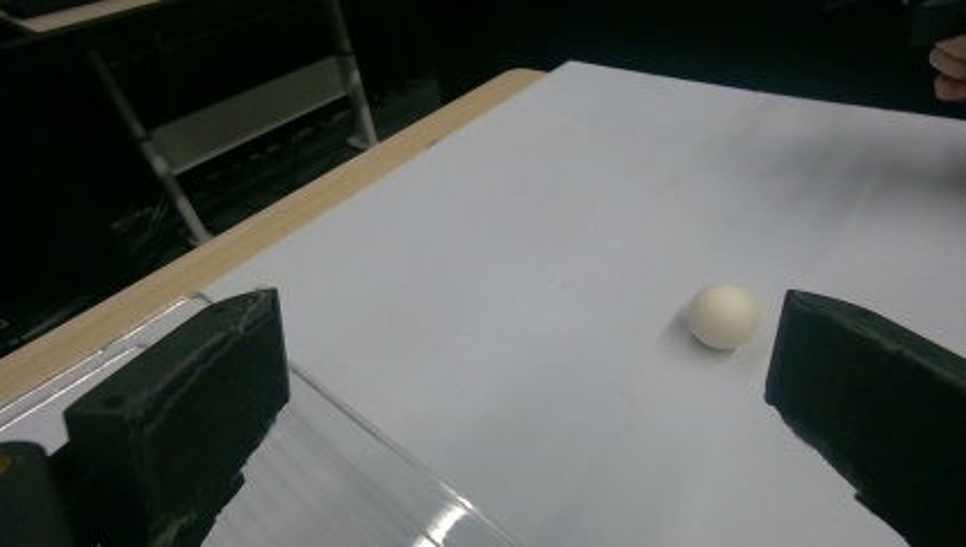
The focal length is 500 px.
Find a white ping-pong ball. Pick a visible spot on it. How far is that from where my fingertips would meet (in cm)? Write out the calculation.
Where the fingertips would meet: at (527, 302), depth ≈ 11.2 cm
White ping-pong ball: at (723, 311), depth ≈ 28.6 cm
Forward = object depth - fingertip depth = 28.6 - 11.2 = 17.4 cm
Right of the fingertips ≈ 13.0 cm
Down from the fingertips ≈ 1.6 cm
Distance = √(forward² + right² + down²) = √(17.4² + 13.0² + 1.6²) = 21.8 cm
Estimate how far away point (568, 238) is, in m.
0.407
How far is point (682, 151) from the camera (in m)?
0.491
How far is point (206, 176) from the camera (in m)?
1.872
